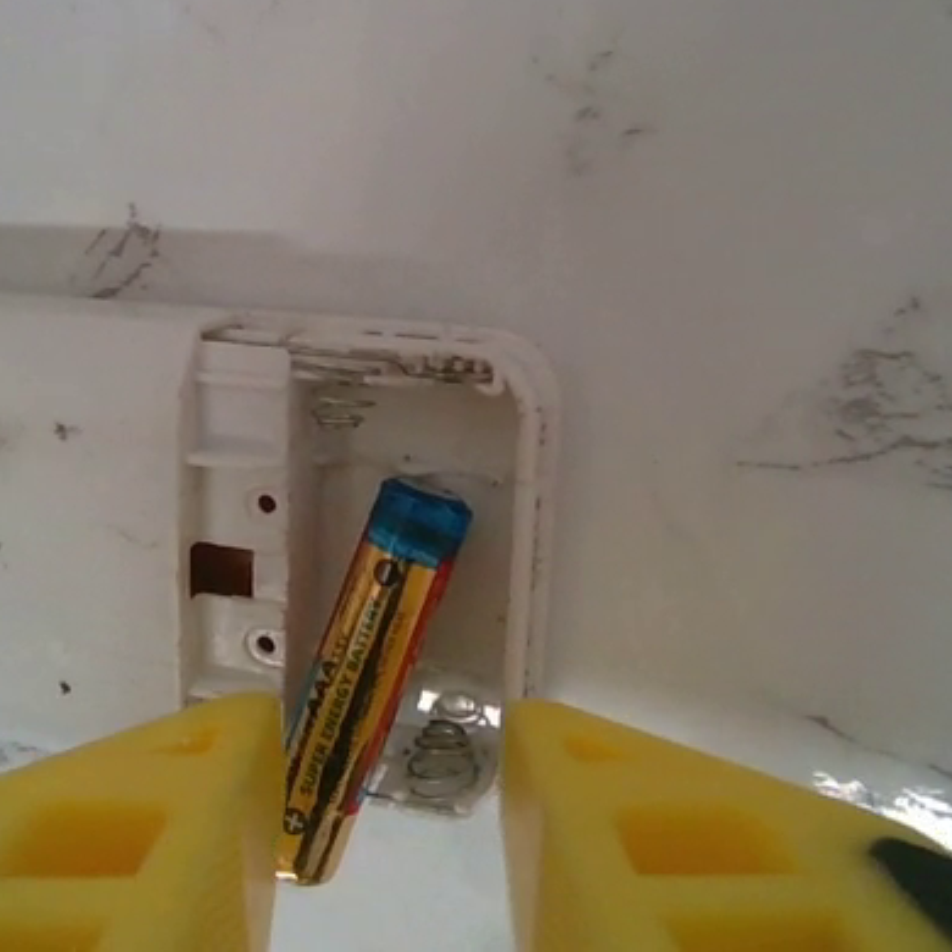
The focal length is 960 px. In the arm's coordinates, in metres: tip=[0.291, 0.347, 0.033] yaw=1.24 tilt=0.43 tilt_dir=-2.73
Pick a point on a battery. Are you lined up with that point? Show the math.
Battery: pixel (418, 526)
Spot straight below the gripper: (424, 698)
Error right in the picture ≈ 0.000 m
Error up in the picture ≈ 0.019 m
Picture right, in the arm's axes = (cos(yaw), sin(yaw)) = (cos(1.24), sin(1.24)) = (0.325, 0.946)
Picture up, in the arm's axes = (-sin(yaw), cos(yaw)) = (-0.946, 0.325)
Move = error right × picture right + error up × picture up = 0.000 × (0.325, 0.946) + 0.019 × (-0.946, 0.325) = (-0.018, 0.006) m
Goal = tip + move = (0.291, 0.347) + (-0.018, 0.006) = (0.273, 0.353) m
Distance to move = √((-0.018)² + 0.006²) = 0.019 m
Lined up (within 0.02 m)? 0.019 < 0.02, so yes
